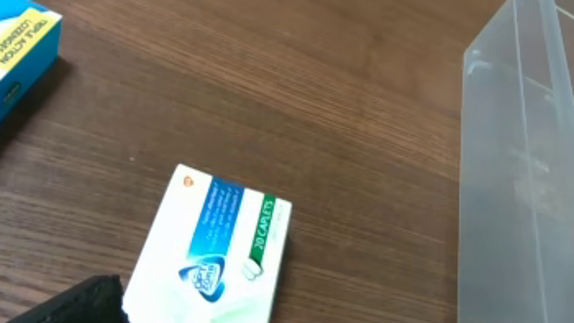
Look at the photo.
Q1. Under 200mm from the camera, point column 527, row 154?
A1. no

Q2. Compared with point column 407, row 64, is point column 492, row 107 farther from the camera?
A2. no

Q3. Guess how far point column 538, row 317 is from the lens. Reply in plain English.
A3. Around 201mm.

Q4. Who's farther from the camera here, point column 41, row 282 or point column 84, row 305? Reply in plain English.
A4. Point column 41, row 282 is more distant.

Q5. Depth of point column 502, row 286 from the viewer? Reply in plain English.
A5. The depth is 234mm.

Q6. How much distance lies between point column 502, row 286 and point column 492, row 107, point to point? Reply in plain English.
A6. About 119mm.

